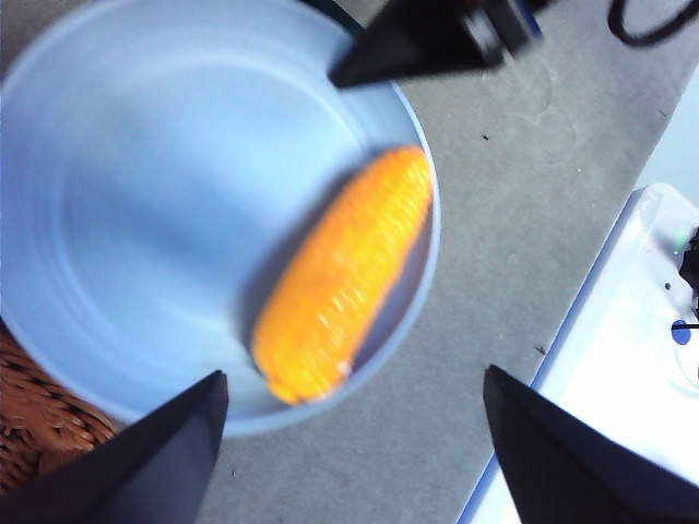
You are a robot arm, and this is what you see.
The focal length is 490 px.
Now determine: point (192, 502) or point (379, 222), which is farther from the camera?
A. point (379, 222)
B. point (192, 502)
A. point (379, 222)

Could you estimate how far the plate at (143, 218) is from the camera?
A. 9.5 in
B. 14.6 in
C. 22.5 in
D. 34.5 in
A. 9.5 in

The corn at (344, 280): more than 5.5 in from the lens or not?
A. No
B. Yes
B. Yes

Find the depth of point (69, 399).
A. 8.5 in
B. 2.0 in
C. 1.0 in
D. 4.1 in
A. 8.5 in

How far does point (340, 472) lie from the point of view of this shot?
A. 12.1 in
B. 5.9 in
A. 12.1 in

